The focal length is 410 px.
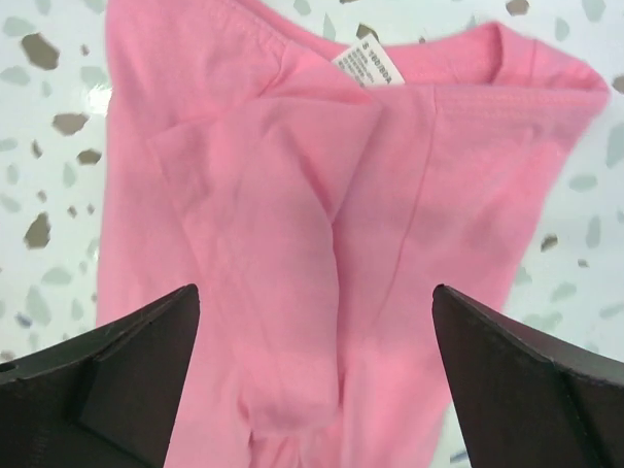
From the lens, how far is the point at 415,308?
0.774 feet

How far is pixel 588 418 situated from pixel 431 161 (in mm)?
168

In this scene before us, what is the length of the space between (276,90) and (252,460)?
0.238 m

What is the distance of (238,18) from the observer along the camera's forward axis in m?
0.205

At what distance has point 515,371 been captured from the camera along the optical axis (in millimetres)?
85

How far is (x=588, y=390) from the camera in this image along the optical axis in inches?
2.43

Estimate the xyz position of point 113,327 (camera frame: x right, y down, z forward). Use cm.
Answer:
(-4.9, 2.3, 10.0)

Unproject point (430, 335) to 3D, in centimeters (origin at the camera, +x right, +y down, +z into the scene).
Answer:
(7.1, 6.1, 23.9)

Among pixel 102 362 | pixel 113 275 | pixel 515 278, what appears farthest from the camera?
pixel 113 275

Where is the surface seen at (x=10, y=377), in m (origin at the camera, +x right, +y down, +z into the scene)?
(-0.048, 0.023, 0.064)

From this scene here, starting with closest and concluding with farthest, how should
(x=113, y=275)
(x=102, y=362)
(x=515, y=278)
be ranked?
(x=102, y=362), (x=515, y=278), (x=113, y=275)

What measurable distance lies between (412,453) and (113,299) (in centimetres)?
21.7

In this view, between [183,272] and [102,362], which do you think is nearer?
[102,362]

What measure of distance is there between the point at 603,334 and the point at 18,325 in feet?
1.193

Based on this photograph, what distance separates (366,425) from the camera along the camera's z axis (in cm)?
25.9

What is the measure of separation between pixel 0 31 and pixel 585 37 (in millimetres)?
297

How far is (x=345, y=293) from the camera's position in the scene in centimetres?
23.8

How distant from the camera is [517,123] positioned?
8.11 inches

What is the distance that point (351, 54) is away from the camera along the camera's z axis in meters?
0.205

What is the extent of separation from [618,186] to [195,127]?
227mm

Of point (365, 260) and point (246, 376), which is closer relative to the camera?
point (365, 260)

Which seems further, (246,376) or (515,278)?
(246,376)

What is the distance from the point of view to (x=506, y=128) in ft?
0.680
